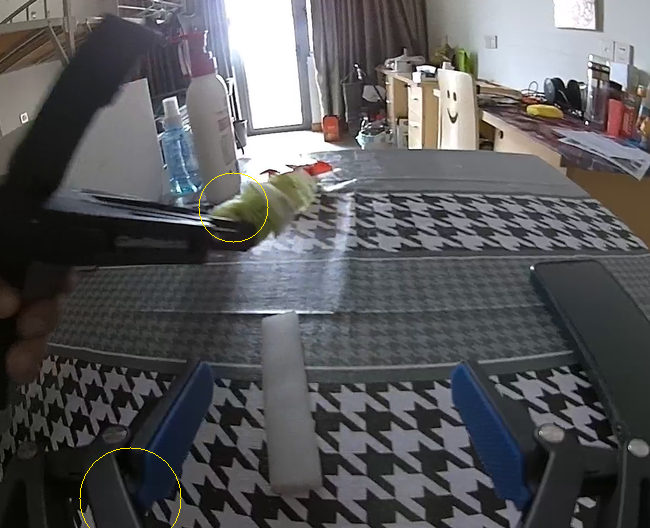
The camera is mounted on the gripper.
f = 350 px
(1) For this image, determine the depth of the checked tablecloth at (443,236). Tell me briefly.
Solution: Roughly 0.283 m from the viewpoint.
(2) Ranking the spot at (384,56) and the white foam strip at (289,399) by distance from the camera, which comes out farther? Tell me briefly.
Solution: The spot at (384,56).
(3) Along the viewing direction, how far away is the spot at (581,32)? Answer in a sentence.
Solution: It's roughly 0.833 m from the lens.
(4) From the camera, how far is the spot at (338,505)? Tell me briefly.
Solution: 0.118 m, roughly.
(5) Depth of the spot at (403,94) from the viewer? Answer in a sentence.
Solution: I'd say 2.289 m.
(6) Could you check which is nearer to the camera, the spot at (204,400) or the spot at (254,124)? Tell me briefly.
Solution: Closer: the spot at (204,400)
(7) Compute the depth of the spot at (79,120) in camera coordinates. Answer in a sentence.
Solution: The camera is 0.093 m from the spot at (79,120).
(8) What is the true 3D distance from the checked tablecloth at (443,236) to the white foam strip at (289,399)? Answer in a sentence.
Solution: It comes to 0.195 m.
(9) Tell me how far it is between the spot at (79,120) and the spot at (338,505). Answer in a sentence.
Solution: The distance is about 0.181 m.
